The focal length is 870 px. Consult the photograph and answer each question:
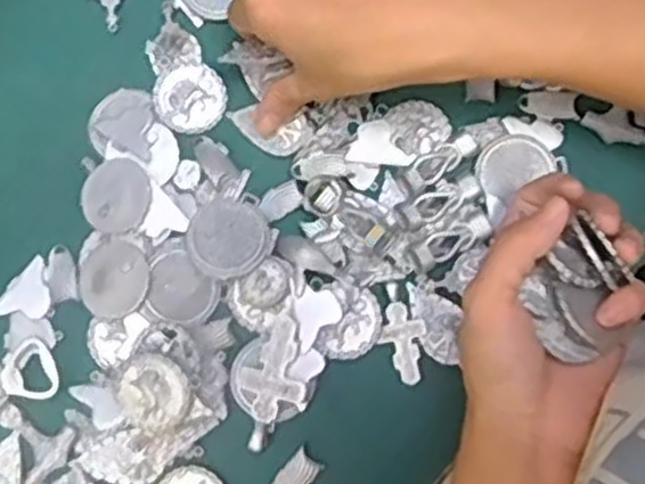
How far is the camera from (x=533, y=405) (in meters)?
0.37

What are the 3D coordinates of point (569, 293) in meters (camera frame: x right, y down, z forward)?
(0.104, 0.021, 0.373)

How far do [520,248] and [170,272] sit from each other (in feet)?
0.57

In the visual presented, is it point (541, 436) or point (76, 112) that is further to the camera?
point (76, 112)

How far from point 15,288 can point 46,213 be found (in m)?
0.04

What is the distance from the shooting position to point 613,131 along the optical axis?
1.447 feet

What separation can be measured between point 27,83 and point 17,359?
14.4cm

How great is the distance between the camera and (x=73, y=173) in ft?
1.48

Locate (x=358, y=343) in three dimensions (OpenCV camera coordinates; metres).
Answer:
(0.017, 0.049, 0.429)

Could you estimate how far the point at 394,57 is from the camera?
0.36 m

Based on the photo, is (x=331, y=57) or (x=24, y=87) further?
(x=24, y=87)

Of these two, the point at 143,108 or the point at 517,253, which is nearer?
the point at 517,253

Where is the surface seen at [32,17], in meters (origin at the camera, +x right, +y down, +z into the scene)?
(-0.155, -0.120, 0.458)

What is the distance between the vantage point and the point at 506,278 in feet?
1.19

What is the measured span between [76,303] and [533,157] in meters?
0.24

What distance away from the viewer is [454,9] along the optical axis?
345 mm

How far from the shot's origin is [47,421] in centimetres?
42.7

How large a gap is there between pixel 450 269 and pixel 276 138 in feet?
0.36

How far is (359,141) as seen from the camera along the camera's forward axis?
17.53 inches

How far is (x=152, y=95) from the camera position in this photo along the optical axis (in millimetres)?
447
